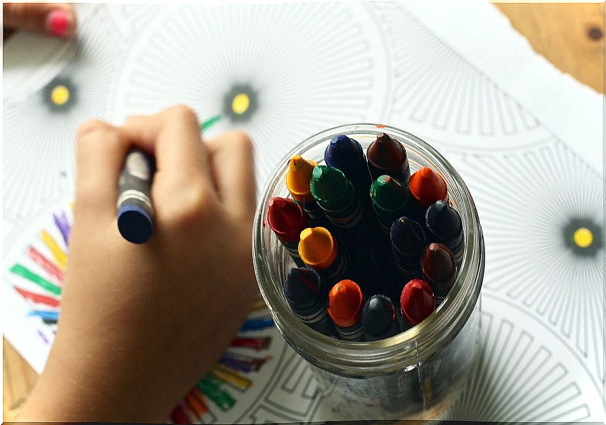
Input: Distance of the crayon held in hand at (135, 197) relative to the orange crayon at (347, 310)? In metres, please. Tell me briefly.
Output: Just about 0.124 m.
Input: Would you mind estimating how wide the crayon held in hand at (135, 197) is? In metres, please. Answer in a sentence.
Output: I'd say 0.013 m.
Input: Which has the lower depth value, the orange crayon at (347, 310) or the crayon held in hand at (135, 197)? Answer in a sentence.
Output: It looks like the orange crayon is nearer.
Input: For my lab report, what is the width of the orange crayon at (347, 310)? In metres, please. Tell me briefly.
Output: Somewhere near 0.011 m.
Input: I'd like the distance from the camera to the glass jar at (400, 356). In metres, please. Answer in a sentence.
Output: The camera is 0.285 m from the glass jar at (400, 356).
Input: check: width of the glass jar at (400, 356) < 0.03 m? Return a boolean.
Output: False
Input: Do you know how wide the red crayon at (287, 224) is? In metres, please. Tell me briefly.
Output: Looks like 0.012 m.
